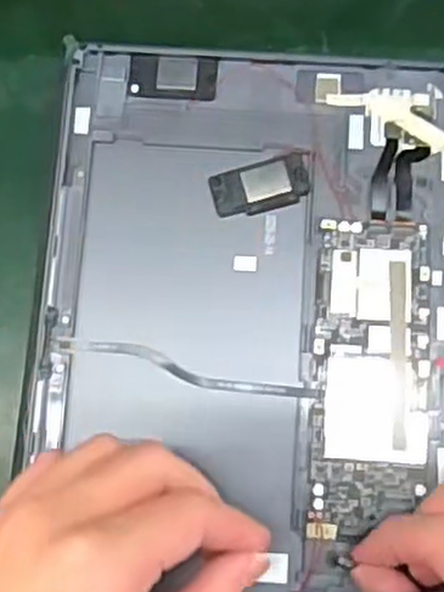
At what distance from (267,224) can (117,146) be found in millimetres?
71

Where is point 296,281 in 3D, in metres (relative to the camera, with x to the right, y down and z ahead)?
(0.030, -0.006, 0.325)

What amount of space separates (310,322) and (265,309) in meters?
0.02

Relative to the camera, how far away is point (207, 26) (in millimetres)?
371

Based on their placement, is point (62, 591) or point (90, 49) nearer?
point (62, 591)

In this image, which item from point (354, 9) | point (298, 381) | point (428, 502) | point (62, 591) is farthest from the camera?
point (354, 9)

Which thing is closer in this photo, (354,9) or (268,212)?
(268,212)

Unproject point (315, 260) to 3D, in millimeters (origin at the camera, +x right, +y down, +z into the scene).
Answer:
(38, -15, 325)

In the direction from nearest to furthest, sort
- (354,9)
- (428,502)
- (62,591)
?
(62,591), (428,502), (354,9)

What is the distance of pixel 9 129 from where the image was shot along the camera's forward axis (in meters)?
0.37

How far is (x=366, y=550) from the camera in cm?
29.2

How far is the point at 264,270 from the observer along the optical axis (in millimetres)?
327

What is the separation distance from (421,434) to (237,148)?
0.448ft

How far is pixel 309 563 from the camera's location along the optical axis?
309 millimetres

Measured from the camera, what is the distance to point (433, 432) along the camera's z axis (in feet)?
1.02

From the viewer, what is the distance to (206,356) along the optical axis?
1.055 ft

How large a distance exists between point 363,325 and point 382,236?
0.04 m

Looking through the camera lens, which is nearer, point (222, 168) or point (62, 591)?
point (62, 591)

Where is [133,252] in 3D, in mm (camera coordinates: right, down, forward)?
(-36, -18, 331)

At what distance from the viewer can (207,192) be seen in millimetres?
332

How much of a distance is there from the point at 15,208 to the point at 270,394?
0.14 metres

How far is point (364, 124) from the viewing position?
334 millimetres

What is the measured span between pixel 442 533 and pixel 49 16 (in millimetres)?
280
